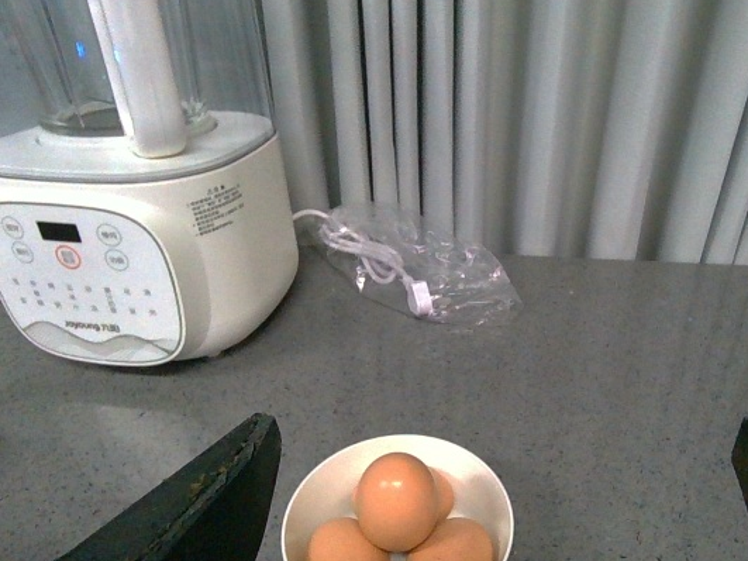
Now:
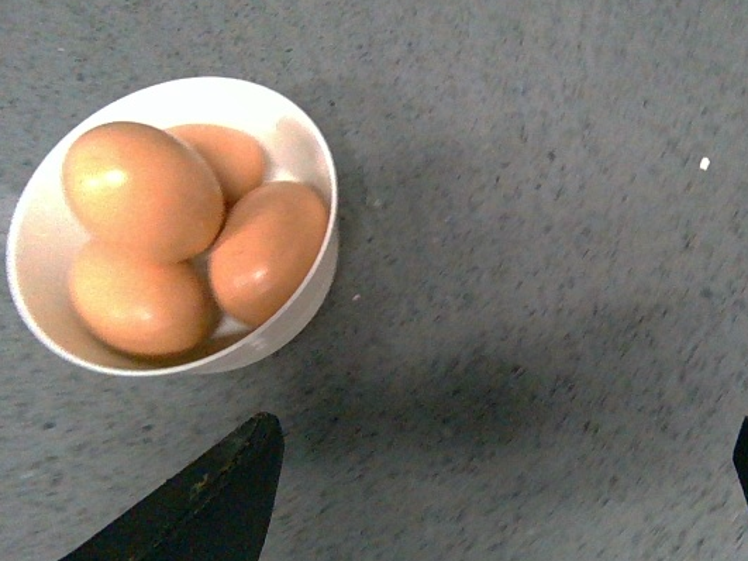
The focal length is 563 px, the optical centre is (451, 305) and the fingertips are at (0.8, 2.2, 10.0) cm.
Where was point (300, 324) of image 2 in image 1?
out of view
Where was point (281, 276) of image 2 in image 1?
out of view
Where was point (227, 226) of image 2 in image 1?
[431, 537]
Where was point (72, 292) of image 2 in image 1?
[312, 543]
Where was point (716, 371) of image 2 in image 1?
out of view
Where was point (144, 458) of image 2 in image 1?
out of view
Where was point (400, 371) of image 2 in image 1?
out of view
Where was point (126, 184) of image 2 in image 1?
[400, 490]
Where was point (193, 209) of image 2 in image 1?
[425, 518]
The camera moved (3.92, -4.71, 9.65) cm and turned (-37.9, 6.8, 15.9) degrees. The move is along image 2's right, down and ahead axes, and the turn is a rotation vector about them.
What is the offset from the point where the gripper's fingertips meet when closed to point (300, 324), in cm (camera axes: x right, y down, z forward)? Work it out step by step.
Match in image 1: out of view, so can't triangulate
Depth ≈ 21.7 cm
Right of the camera = (x − centre x) × depth / focal length = (300 − 451) × 21.7 / 563 = -5.8 cm
Down from the camera = (y − centre y) × depth / focal length = (324 − 305) × 21.7 / 563 = 0.7 cm
Offset = (right, down, depth) − fingertips = (-5.8, 0.7, 21.7) − (0.8, 2.2, 10.0) = (-6.6, -1.5, 11.7) cm
If I closed now, would that point be between the fingertips? no
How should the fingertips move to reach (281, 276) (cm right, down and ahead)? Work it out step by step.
Match in image 1: out of view, so can't triangulate
Depth ≈ 19.6 cm
Right of the camera = (x − centre x) × depth / focal length = (281 − 451) × 19.6 / 563 = -5.9 cm
Down from the camera = (y − centre y) × depth / focal length = (276 − 305) × 19.6 / 563 = -1.0 cm
Offset = (right, down, depth) − fingertips = (-5.9, -1.0, 19.6) − (0.8, 2.2, 10.0) = (-6.7, -3.2, 9.6) cm
If I closed now, would that point be between the fingertips? no
